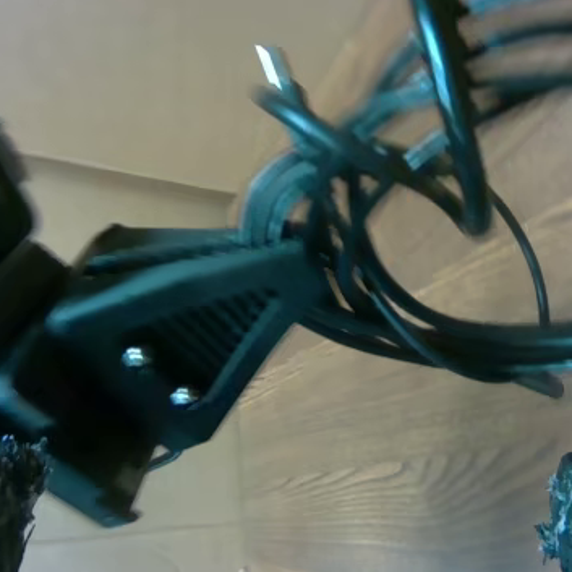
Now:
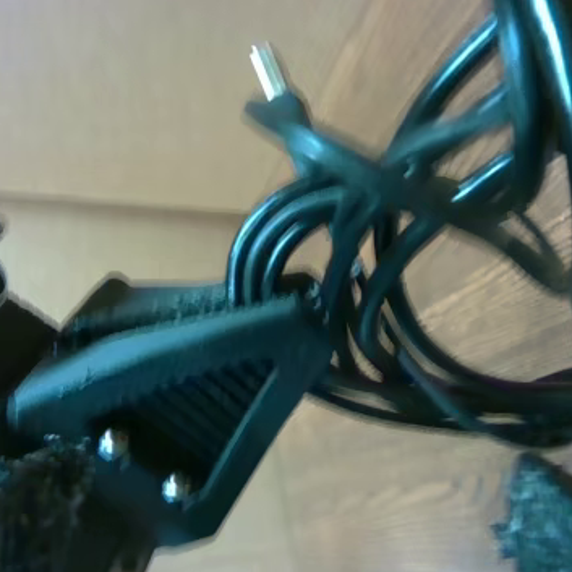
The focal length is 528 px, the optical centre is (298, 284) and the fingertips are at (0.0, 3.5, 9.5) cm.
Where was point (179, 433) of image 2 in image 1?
[190, 350]
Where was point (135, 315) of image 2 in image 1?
[154, 254]
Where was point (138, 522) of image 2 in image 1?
[148, 424]
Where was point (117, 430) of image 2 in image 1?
[139, 346]
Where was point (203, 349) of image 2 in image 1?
[223, 278]
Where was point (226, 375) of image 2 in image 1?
[235, 302]
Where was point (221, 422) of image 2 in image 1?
[225, 341]
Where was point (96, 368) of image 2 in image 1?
[133, 290]
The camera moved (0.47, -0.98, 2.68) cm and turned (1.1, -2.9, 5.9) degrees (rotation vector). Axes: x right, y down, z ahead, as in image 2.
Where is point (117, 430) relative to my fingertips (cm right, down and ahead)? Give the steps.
Match in image 1: (139, 346)
Lens distortion: small
With the camera's turn undone = (139, 346) rotated by (-1.1, 2.9, -5.9) degrees = (175, 370)
Parallax in y = 370 − 430 = -60 px
Pixels from centre = 370 − 284 = 86 px
Depth = (focal length × move down − pixels from centre × move ahead) ÷ parallax = (528 × (-0.98) − 86 × 2.68) ÷ (-60) = (-517.44 − 230.48) ÷ (-60) = -747.92 ÷ (-60) = 12.5 cm
Right of the camera = (x − centre x) × depth ÷ focal length = (117 − 298) × 12.5 ÷ 528 = -4.3 cm
Down from the camera = (y − centre y) × depth ÷ focal length = (430 − 284) × 12.5 ÷ 528 = 3.5 cm
Offset = (right, down, depth) − fingertips = (-4.3, 3.5, 12.5) − (0.0, 3.5, 9.5) = (-4.3, 0.0, 3.0) cm
If I closed now, would that point be between the fingertips? no
